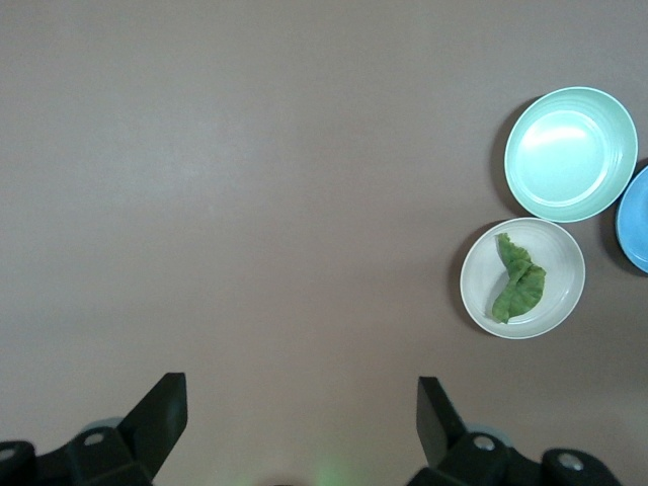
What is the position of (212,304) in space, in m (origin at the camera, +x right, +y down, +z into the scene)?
(-0.189, 0.094, 0.646)

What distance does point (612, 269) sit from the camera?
64.0cm

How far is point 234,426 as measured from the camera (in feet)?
2.243

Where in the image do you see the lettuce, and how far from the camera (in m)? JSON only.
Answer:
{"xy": [519, 278], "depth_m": 0.616}

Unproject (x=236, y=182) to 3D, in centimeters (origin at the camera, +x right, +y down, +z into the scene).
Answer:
(-14.1, -10.1, 61.1)

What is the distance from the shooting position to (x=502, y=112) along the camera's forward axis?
59.5cm

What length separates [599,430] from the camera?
0.688 meters

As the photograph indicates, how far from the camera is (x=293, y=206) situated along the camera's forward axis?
0.618 m

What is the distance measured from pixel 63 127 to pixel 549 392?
35.63 inches

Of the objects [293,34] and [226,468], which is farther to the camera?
[226,468]

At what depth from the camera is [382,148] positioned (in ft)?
1.978

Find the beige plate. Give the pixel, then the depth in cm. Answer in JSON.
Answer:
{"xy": [564, 261], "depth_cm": 62.6}

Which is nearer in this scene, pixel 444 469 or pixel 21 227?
pixel 444 469

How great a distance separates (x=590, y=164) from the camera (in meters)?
0.604

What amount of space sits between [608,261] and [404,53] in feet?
1.539

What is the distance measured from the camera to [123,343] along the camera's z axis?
2.154 ft

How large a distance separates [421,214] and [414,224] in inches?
0.76

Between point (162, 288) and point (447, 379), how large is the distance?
0.502 metres
